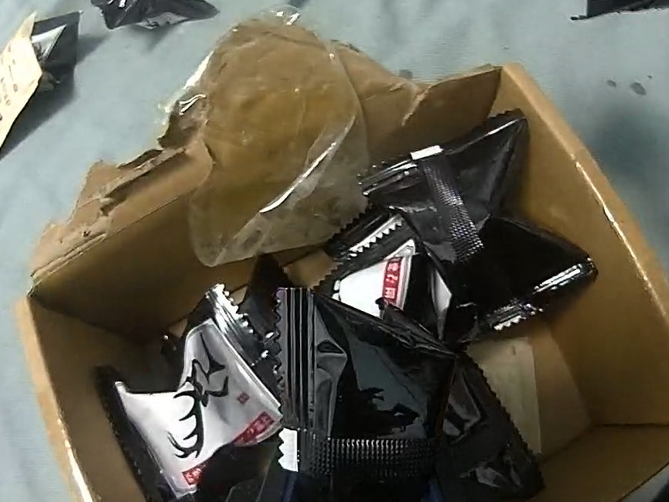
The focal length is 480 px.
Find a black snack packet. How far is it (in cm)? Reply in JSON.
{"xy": [363, 383], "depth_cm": 10.1}
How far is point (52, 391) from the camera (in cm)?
11.7
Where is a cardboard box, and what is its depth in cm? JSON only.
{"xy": [625, 386], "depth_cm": 14.6}
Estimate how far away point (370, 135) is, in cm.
14.1
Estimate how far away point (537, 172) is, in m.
0.14
